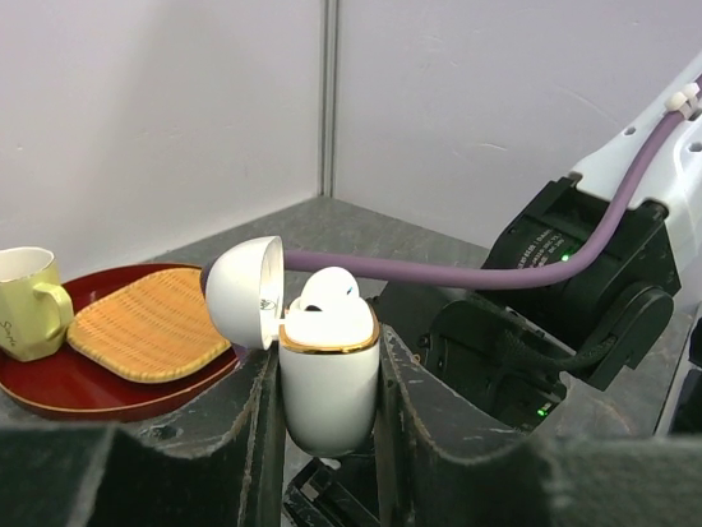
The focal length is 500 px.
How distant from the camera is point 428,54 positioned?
34.81 inches

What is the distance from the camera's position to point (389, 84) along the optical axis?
95.2 cm

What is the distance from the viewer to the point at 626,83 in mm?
715

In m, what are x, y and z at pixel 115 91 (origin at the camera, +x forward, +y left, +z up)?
(0.701, 0.334, 0.244)

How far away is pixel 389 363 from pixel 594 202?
179mm

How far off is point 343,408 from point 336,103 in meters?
1.005

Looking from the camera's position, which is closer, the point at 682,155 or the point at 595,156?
the point at 682,155

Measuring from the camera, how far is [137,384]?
521 mm

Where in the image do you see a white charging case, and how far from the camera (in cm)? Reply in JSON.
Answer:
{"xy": [329, 382], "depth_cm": 10.2}

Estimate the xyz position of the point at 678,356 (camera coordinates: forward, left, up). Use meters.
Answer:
(0.630, -0.411, -0.117)

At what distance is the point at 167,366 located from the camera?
1.721 feet

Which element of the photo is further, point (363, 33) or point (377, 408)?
point (363, 33)

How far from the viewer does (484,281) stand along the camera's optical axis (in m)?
0.198

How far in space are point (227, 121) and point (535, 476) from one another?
35.64 inches

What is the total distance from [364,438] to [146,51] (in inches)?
29.94

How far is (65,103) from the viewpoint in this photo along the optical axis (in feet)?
2.145

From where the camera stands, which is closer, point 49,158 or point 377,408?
point 377,408

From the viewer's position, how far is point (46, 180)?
0.665 meters
